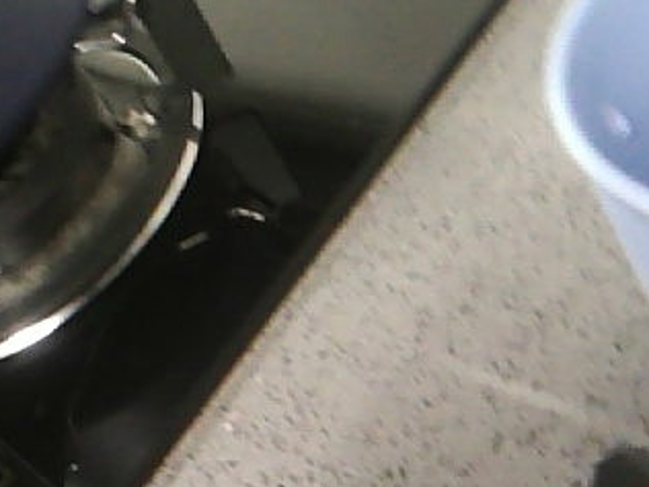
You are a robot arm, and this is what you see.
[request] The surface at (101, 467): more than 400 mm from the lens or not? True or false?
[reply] false
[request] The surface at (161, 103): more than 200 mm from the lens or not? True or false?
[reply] true
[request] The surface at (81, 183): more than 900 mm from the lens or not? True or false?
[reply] false
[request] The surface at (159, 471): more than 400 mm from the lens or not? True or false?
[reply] false
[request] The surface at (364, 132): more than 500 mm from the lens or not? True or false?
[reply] false
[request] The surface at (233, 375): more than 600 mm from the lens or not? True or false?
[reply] false
